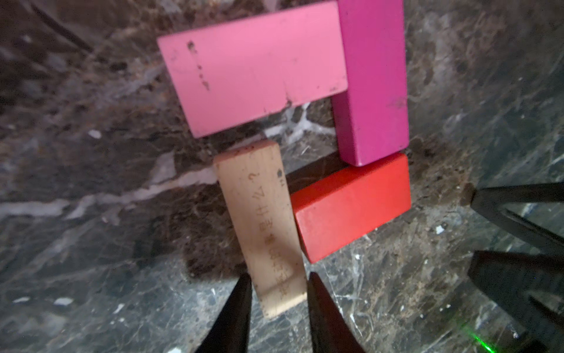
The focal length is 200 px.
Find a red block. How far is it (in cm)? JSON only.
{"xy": [351, 207], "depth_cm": 9.2}
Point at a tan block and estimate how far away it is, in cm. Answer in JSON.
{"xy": [259, 220], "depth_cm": 8.1}
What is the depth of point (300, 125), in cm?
9.1
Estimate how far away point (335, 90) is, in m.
0.076
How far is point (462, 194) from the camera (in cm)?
13.6
